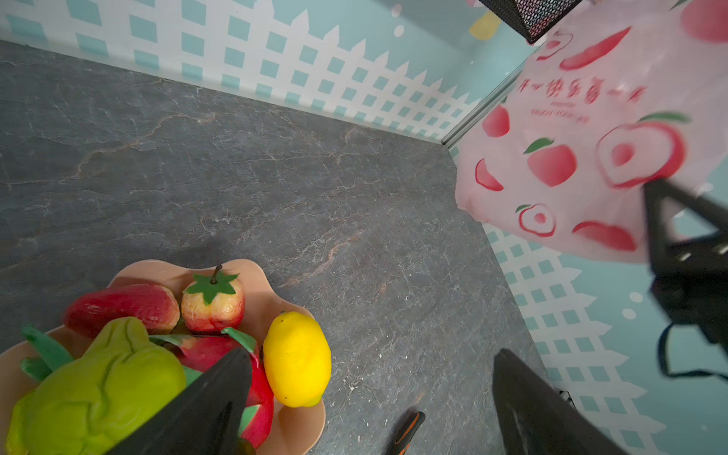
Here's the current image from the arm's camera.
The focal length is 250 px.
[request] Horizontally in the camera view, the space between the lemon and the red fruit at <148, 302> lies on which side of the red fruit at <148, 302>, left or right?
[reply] right
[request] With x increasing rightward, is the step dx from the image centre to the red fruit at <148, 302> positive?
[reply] no
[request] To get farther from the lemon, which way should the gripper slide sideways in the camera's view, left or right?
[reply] right
